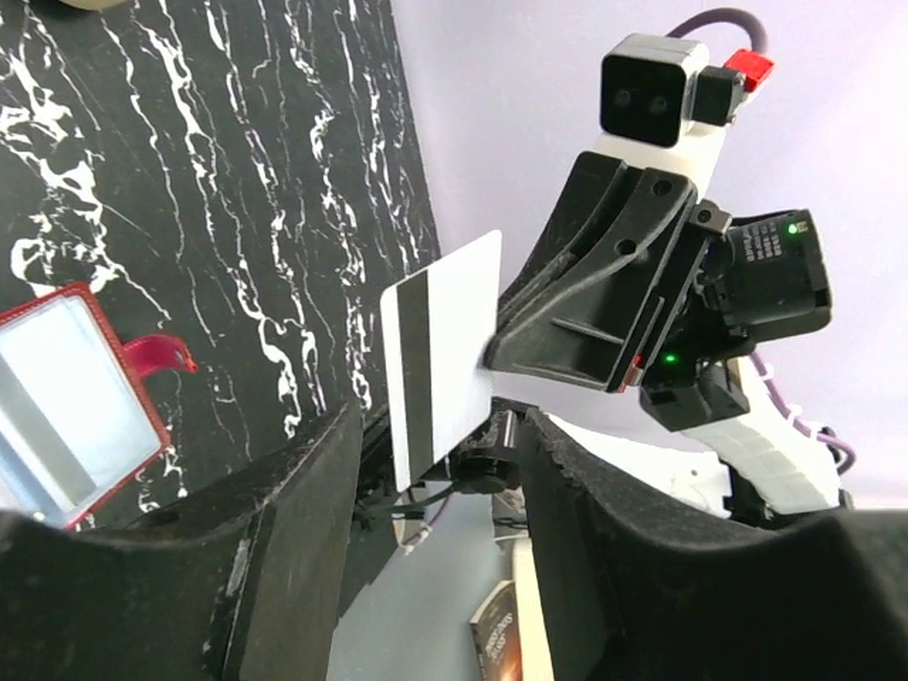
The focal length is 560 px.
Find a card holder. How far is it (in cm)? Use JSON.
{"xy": [80, 422], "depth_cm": 26.9}
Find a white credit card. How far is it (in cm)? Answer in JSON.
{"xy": [440, 315], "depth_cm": 17.2}
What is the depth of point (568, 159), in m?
0.716
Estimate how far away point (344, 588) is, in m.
0.480
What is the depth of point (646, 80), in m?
0.249
